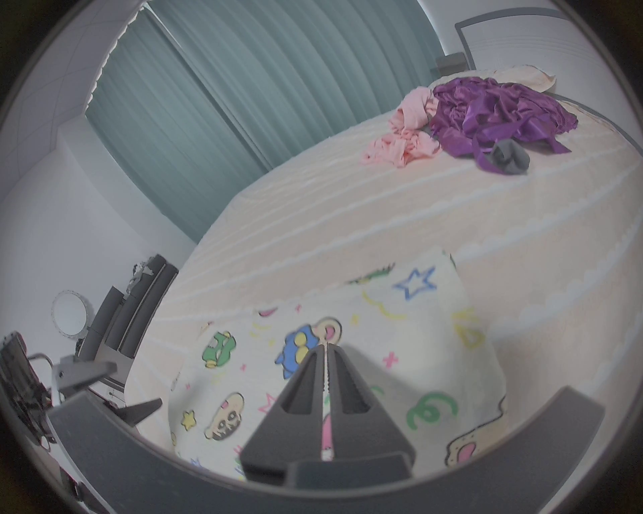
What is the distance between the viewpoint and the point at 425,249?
162 millimetres

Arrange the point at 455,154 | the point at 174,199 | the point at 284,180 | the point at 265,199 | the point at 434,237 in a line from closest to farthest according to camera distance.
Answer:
the point at 434,237 < the point at 455,154 < the point at 265,199 < the point at 284,180 < the point at 174,199

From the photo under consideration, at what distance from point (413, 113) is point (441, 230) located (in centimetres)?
30.1

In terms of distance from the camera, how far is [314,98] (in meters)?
1.010

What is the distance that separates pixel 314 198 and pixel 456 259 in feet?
1.038

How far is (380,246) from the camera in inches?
7.71

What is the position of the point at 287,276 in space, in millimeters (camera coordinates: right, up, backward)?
(-49, -27, -248)

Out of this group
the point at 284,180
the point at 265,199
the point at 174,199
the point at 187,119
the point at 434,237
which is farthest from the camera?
the point at 174,199

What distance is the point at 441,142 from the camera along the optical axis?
24.7cm

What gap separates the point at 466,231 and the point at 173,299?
785mm

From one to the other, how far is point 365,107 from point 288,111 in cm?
59.1

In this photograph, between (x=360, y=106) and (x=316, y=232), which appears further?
(x=360, y=106)

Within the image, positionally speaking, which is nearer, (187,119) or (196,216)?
(187,119)

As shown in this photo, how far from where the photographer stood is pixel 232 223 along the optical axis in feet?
2.169

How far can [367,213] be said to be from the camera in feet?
0.816

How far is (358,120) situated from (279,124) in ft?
2.035

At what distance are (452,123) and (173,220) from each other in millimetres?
2707

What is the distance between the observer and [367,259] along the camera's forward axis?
7.59 inches

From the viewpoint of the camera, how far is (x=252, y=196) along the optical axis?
2.681 feet

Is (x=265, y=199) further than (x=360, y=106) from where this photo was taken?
No

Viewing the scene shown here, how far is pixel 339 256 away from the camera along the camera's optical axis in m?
0.220

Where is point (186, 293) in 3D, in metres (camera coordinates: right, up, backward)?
(-0.421, -0.113, -0.451)

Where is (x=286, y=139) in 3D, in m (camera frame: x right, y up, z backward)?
(-0.287, 0.971, -1.238)
